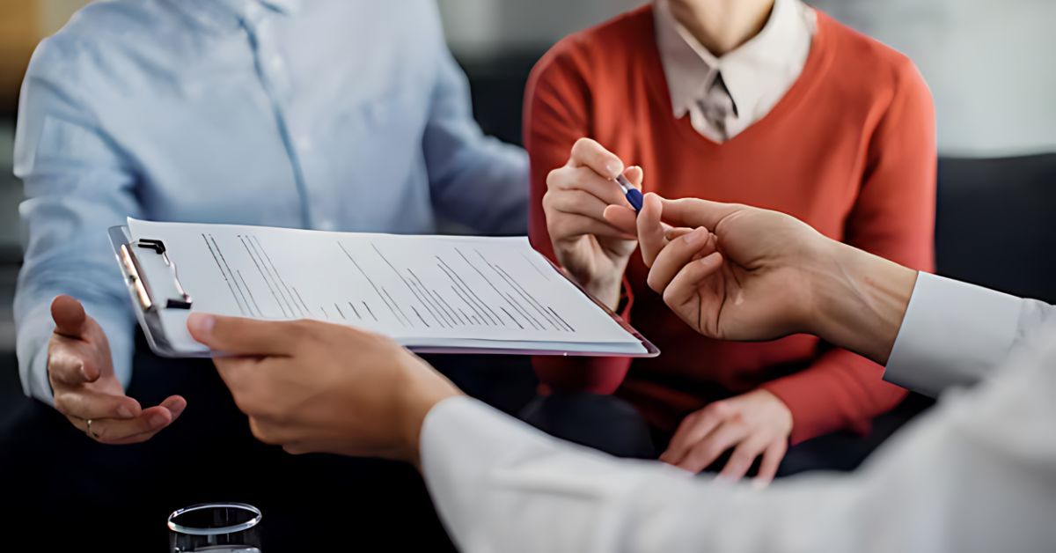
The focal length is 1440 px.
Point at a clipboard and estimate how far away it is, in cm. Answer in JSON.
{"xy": [175, 305], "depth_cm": 85.1}
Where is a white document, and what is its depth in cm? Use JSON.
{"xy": [385, 290], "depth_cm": 95.0}
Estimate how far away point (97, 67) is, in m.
1.127
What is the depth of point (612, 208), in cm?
104.3
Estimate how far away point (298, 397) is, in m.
0.812
